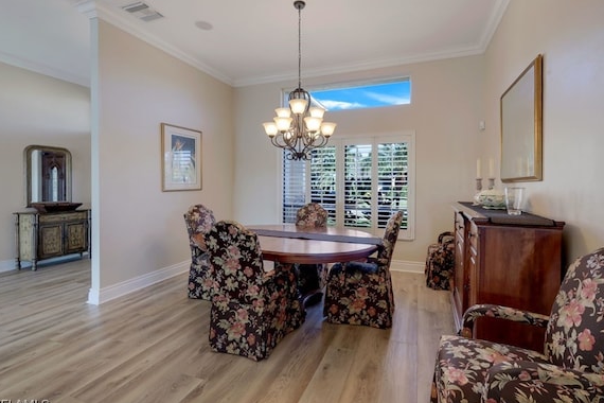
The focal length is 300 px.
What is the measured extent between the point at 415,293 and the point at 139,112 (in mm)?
4005

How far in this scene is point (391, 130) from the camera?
173 inches

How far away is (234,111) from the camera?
549 centimetres

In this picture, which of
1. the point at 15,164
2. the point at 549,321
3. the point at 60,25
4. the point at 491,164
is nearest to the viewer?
the point at 549,321

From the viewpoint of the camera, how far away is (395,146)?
14.3 ft

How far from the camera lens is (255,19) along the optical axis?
337 centimetres

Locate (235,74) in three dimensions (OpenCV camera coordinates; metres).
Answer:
(-1.12, -2.18, 5.14)

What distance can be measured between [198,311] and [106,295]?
112 cm

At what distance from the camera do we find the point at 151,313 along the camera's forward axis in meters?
3.14

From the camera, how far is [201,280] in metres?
3.44

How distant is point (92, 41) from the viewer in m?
3.25

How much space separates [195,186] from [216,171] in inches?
22.0

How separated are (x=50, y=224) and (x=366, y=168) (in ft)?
16.1

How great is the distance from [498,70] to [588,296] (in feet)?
9.35

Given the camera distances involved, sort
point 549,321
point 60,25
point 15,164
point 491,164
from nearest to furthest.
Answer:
point 549,321
point 491,164
point 60,25
point 15,164

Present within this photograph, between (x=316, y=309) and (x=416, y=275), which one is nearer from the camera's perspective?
(x=316, y=309)

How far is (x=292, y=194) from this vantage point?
514 centimetres

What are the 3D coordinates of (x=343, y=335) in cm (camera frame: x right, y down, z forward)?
(37, 116, 262)

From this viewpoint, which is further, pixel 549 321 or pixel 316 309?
pixel 316 309

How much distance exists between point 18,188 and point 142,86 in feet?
9.23

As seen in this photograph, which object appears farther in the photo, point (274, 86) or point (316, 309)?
point (274, 86)

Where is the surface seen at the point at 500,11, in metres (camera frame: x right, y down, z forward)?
(2.06, -1.97, 2.94)

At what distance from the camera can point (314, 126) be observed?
2.93m
